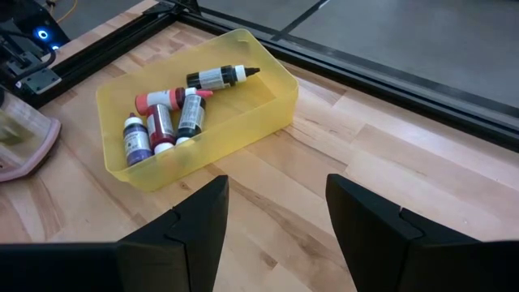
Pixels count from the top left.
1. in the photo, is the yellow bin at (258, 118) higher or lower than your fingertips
Higher
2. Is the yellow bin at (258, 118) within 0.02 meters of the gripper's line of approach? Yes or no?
No
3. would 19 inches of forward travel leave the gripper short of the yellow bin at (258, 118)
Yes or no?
No
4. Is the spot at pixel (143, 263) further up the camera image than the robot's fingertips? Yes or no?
No
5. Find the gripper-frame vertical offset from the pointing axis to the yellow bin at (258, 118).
0.032 meters down
